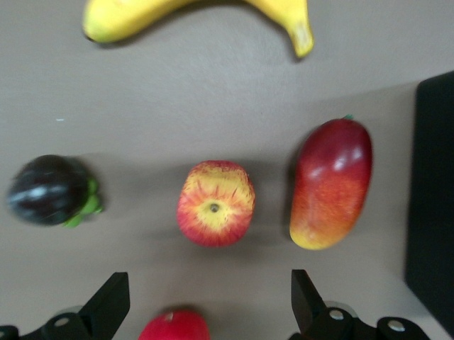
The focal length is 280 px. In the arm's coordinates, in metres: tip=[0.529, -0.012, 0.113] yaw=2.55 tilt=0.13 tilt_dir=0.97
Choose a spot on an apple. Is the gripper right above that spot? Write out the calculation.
Apple: pixel (216, 202)
Spot straight below the gripper: (216, 235)
Offset right in the picture ≈ 0.001 m
Offset up in the picture ≈ 0.027 m
Picture right, in the arm's axes = (cos(yaw), sin(yaw)) = (cos(2.55), sin(2.55)) = (-0.830, 0.558)
Picture up, in the arm's axes = (-sin(yaw), cos(yaw)) = (-0.558, -0.830)
Move = offset right · picture right + offset up · picture up = 0.001 · (-0.830, 0.558) + 0.027 · (-0.558, -0.830) = (-0.016, -0.022) m
New position = tip + move = (0.529, -0.012) + (-0.016, -0.022) = (0.513, -0.034) m
Distance to move = √((-0.016)² + (-0.022)²) = 0.027 m
Lined up (within 0.02 m)? 0.027 ≥ 0.02, so no
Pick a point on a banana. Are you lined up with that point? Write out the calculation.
Banana: pixel (111, 20)
Spot straight below the gripper: (216, 235)
Offset right in the picture ≈ -0.081 m
Offset up in the picture ≈ 0.169 m
Picture right, in the arm's axes = (cos(yaw), sin(yaw)) = (cos(2.55), sin(2.55)) = (-0.830, 0.558)
Picture up, in the arm's axes = (-sin(yaw), cos(yaw)) = (-0.558, -0.830)
Move = offset right · picture right + offset up · picture up = -0.081 · (-0.830, 0.558) + 0.169 · (-0.558, -0.830) = (-0.027, -0.185) m
New position = tip + move = (0.529, -0.012) + (-0.027, -0.185) = (0.502, -0.197) m
Distance to move = √((-0.027)² + (-0.185)²) = 0.187 m
Lined up (within 0.02 m)? 0.187 ≥ 0.02, so no
